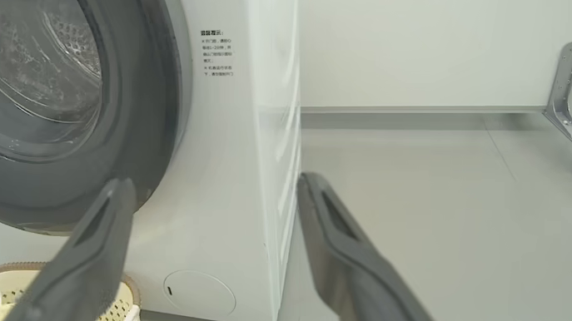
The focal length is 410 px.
Work out whether the spot at pixel x=294, y=313 or the spot at pixel x=420, y=166 is the more distant one.
(1) the spot at pixel x=420, y=166 (2) the spot at pixel x=294, y=313
-> 1
Judging from the image, how far is the spot at pixel x=30, y=317 from the spot at pixel x=367, y=254?
(1) 9 cm (2) 6 cm
-> 2
Please report the distance between the lens and the spot at pixel x=367, y=254.
(1) 9 cm (2) 4 cm
-> 1
I'm wondering how far the spot at pixel x=423, y=205 is from the spot at pixel x=420, y=166.
(1) 14 cm (2) 7 cm
-> 1
If you measured from the camera, would the spot at pixel x=30, y=317 or the spot at pixel x=32, y=50 be closer?
(1) the spot at pixel x=30, y=317 (2) the spot at pixel x=32, y=50
-> 1
